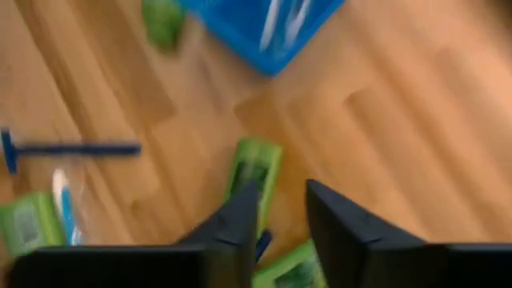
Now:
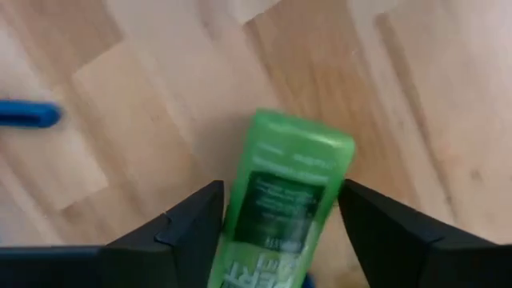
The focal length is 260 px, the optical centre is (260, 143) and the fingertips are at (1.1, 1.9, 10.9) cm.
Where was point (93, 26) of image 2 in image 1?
[162, 105]
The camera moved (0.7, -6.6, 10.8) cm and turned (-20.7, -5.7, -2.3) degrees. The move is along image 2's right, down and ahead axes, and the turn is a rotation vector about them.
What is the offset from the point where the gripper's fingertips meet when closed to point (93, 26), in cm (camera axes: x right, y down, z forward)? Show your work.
Match in image 1: (162, 105)
Lens distortion: small
Without the rotation = (162, 105) rotated by (20.7, 5.7, 2.3) degrees = (184, -2)
Shift in x = 184 - 93 = 91 px
Pixels from centre = 184 - 260 = -76 px
Depth = (focal length * move right - pixels from centre * move ahead) / shift = (260 * 0.7 - (-76) * 10.8) / 91 = (182 - (-820.8)) / 91 = 1002.8 / 91 = 11.0 cm
Right of the camera = (x - centre x) * depth / focal length = (93 - 260) * 11.0 / 260 = -7.1 cm
Down from the camera = (y - centre y) * depth / focal length = (26 - 143) * 11.0 / 260 = -5.0 cm
From the fingertips = (right, down, depth) - fingertips = (-7.1, -5.0, 11.0) - (1.1, 1.9, 10.9) = (-8.2, -6.9, 0.1) cm
Between the fingers? no
